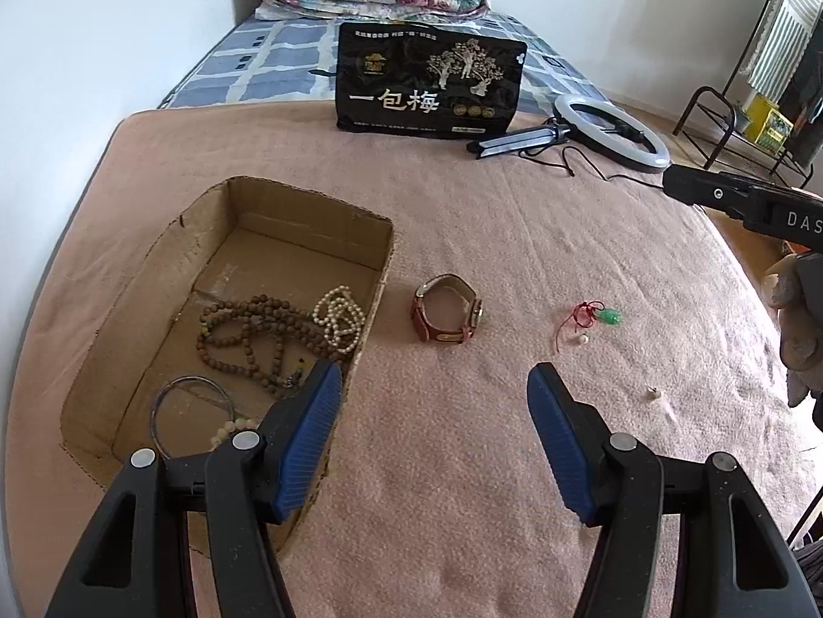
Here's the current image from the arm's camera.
Does the cardboard box near x=254, y=236 need to be pushed right or left to be horizontally centred in the photo? right
Tell me the move, in the camera's own directions (left/right, up/down, forward/back), that brings the red-strapped watch near x=428, y=334 to where the cardboard box near x=254, y=236 is. I need it in millimetres. Use signs: + is right and up and forward. (-162, 81, 31)
Is a gripper opening of 100 mm too small to fit around the red-strapped watch? nope
